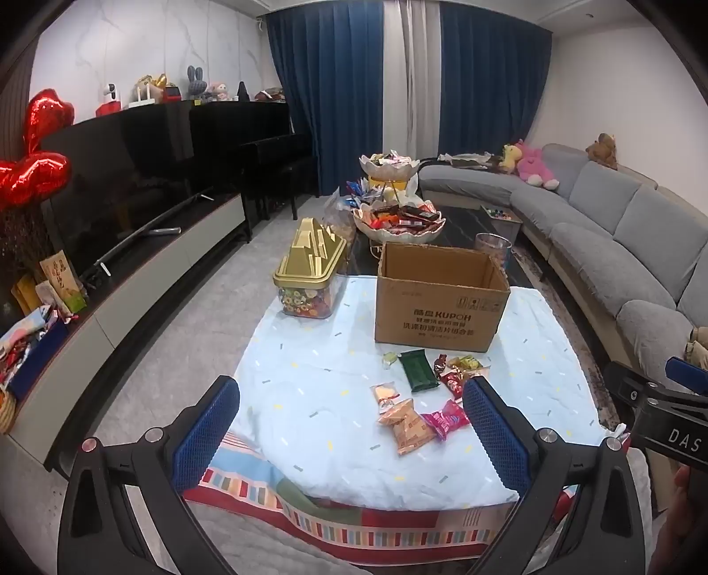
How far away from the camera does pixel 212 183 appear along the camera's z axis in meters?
1.700

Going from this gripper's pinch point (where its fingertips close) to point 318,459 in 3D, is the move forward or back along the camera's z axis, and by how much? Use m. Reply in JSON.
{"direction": "forward", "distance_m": 0.211}

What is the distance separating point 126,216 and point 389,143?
7.697ft

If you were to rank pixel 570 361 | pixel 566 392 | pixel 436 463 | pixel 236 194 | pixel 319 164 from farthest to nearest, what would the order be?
pixel 319 164
pixel 236 194
pixel 570 361
pixel 566 392
pixel 436 463

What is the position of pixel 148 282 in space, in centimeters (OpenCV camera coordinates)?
(-92.5, -8.0, 99.5)

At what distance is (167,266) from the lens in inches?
43.88

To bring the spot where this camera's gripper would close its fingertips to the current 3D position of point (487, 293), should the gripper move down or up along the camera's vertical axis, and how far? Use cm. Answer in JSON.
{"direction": "up", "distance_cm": 4.7}

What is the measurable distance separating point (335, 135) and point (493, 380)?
2710 mm

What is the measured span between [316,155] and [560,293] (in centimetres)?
252.9

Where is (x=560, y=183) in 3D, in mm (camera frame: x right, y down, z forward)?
(1836, -1024, 1685)

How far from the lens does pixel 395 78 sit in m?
1.961

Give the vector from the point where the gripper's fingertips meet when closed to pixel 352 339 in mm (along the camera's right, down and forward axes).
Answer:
(3, 43, 407)

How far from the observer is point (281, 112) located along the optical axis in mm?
2256

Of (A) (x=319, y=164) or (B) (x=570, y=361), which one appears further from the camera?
(A) (x=319, y=164)

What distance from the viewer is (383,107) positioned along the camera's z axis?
7.102ft

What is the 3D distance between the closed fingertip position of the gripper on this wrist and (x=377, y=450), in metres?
0.290

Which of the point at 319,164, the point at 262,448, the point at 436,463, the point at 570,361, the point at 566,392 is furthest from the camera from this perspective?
the point at 319,164

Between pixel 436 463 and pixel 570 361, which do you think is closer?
pixel 436 463

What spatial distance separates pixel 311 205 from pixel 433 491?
257.8 centimetres

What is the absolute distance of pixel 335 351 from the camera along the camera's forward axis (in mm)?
513

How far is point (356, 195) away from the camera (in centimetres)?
111.1

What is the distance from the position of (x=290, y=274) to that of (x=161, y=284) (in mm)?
960

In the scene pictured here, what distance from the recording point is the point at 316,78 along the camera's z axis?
6.791 ft

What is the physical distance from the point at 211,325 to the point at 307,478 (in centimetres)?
107.9

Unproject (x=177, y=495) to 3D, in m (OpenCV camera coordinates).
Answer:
(-0.042, 0.047, 0.043)

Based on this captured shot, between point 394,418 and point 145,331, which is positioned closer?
point 394,418

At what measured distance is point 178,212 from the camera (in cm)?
143.0
